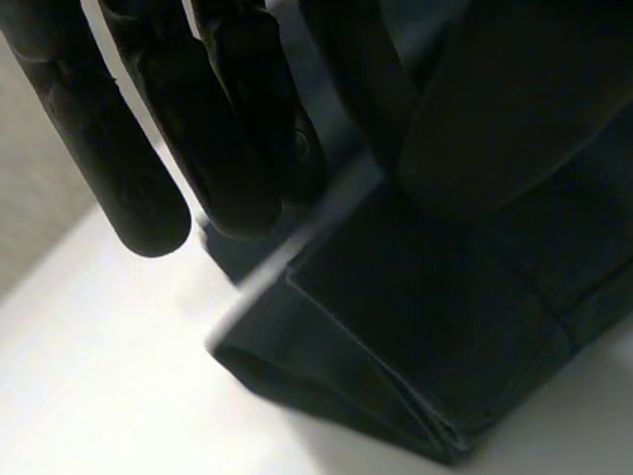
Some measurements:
Operator: depth from camera for pixel (23, 425)
Robot: Depth: 0.372 m.
Operator: Find the distance between pixel (62, 427) and the camera.
Robot: About 0.332 m.
Operator: Would you say pixel (67, 447) sits under 0.5 m away from the camera? Reply YES or NO.
Robot: YES
Operator: From the camera, how far is pixel (115, 254)?
Robot: Depth: 0.499 m.
